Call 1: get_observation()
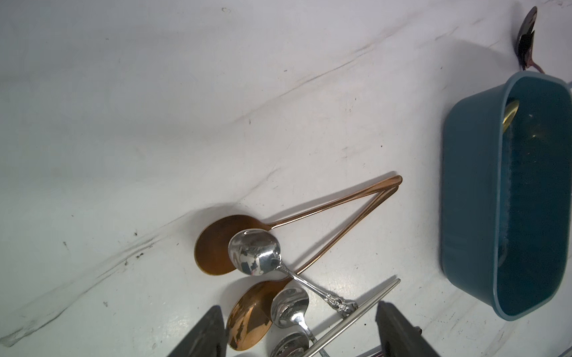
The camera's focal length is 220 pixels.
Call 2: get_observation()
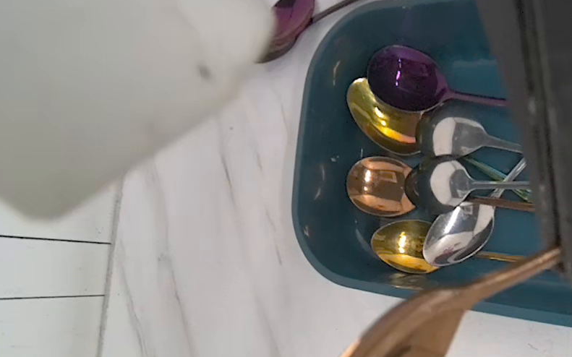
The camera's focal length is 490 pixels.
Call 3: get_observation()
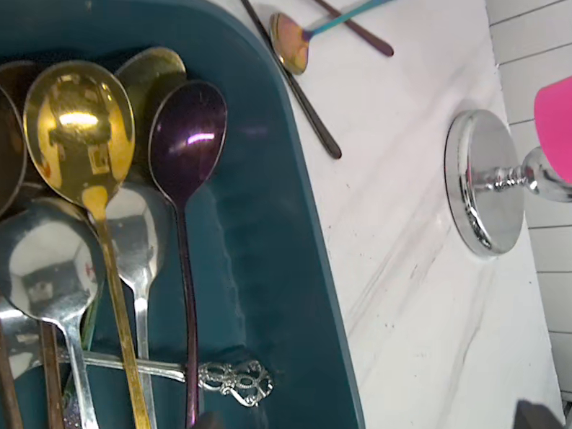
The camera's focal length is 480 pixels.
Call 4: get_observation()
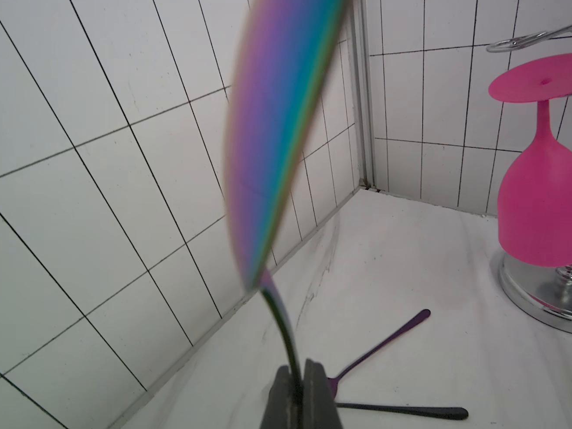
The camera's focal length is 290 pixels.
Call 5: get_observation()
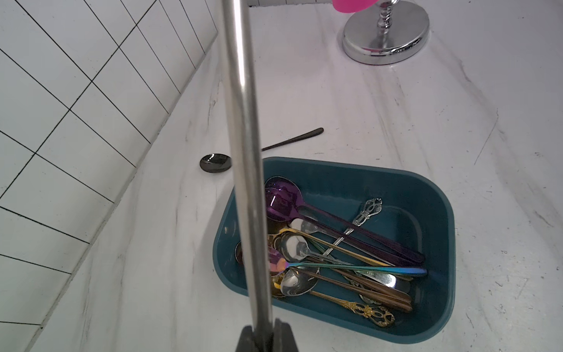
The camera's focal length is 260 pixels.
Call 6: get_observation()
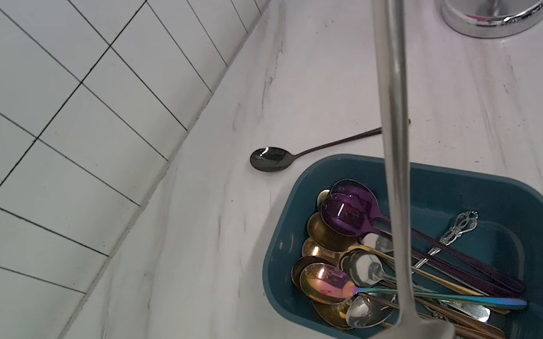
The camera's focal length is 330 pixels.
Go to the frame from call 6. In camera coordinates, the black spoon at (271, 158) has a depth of 17 in.
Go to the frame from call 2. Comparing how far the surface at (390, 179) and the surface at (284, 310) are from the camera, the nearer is the surface at (390, 179).
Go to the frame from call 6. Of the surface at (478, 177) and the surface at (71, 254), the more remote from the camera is the surface at (71, 254).
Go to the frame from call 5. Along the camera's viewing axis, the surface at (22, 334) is 13 in out.
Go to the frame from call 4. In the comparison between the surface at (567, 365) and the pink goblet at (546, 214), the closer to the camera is the pink goblet at (546, 214).
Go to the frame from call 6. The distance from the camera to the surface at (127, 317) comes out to 16 in.
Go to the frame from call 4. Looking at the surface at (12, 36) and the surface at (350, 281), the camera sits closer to the surface at (12, 36).
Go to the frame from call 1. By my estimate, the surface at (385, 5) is 9 in from the camera.
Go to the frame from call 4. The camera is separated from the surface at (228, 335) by 17 in.
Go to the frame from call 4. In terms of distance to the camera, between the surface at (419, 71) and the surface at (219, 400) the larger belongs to the surface at (419, 71).
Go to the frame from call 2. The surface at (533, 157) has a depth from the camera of 3 in.
